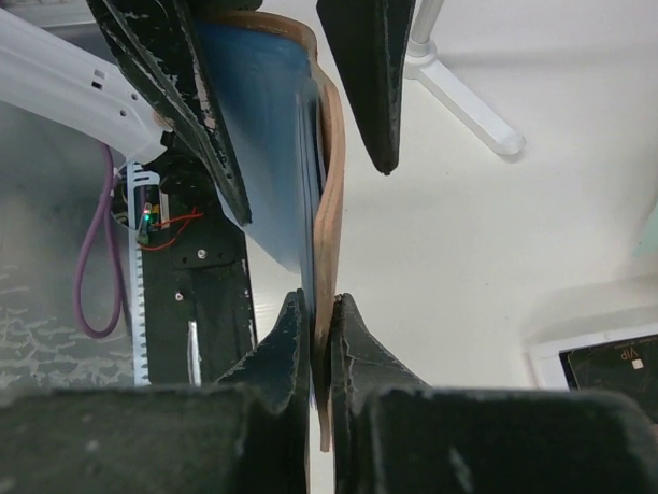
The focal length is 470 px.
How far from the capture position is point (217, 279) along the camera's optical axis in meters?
0.516

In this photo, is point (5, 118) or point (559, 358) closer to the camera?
point (559, 358)

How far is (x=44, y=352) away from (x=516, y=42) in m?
0.698

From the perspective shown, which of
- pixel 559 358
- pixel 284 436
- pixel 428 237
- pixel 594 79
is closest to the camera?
pixel 284 436

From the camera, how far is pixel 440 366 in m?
0.504

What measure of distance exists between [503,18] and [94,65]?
54.3 cm

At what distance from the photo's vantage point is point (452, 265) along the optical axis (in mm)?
539

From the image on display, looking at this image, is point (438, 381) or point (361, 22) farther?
point (438, 381)

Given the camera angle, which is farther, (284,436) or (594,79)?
(594,79)

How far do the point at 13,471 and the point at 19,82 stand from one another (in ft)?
1.282

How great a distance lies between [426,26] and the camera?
55.4 centimetres

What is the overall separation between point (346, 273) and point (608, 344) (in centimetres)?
29.4

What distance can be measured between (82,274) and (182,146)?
216 mm

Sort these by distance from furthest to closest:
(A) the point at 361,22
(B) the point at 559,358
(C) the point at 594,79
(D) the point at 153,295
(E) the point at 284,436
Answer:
(C) the point at 594,79
(D) the point at 153,295
(B) the point at 559,358
(A) the point at 361,22
(E) the point at 284,436

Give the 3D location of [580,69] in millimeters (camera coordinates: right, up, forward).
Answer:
(343, 242, 632)

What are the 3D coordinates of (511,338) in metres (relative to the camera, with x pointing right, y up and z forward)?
(0.204, -0.102, 0.518)

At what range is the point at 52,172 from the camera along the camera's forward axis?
21.36 inches

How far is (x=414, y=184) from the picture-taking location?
56.6 cm

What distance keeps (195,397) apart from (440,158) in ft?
1.893

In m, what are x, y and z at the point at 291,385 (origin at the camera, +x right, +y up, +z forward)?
(-0.006, -0.023, 0.078)

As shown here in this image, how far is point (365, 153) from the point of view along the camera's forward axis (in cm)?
57.5

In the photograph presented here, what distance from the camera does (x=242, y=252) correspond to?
1.725 feet

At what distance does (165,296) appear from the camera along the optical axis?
50.6 centimetres
